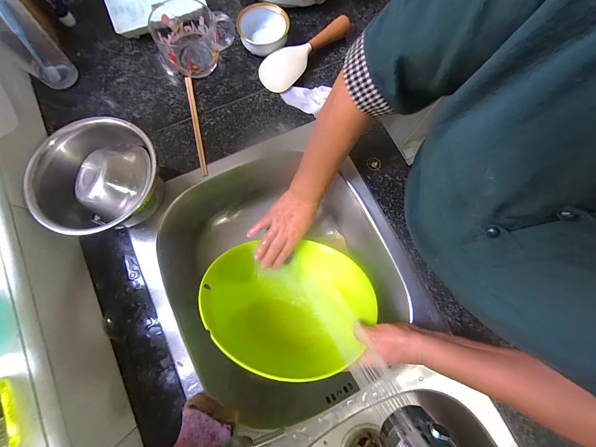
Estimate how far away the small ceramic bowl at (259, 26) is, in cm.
50.3
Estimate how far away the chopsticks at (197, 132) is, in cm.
47.0
